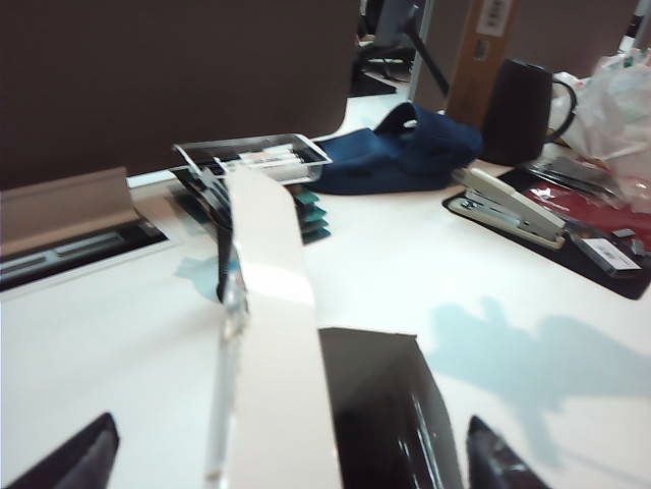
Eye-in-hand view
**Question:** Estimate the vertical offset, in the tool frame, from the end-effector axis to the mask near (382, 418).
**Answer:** 8.3 cm down

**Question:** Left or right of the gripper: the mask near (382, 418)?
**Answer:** right

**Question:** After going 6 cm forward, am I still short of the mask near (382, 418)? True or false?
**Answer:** true

